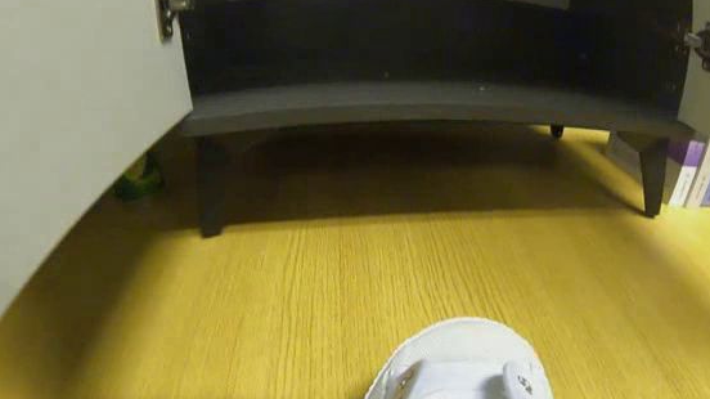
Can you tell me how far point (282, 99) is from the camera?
31.3 centimetres

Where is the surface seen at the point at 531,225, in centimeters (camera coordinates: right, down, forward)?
(16.9, 2.3, 36.8)

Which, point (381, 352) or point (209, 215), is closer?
point (381, 352)

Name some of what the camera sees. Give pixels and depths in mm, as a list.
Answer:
- yellow wood-grain floor (170, 354): 243 mm

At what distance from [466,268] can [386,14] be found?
0.384 meters

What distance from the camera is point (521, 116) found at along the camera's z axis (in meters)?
0.308

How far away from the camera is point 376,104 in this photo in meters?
0.296

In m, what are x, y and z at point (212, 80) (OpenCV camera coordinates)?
(-0.145, -0.146, 0.398)

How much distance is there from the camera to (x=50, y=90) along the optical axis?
138 mm

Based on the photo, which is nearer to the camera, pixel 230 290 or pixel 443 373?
pixel 443 373

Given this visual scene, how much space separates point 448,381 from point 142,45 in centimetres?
26.4

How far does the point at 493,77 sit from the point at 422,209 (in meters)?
0.167

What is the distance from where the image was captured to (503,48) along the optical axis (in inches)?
20.28

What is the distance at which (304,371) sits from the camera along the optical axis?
0.231 meters

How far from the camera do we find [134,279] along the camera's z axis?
31.6 cm

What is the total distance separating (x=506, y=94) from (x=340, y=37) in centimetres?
26.6

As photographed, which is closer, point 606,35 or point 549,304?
point 549,304

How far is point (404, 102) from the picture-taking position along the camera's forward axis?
29.9 centimetres
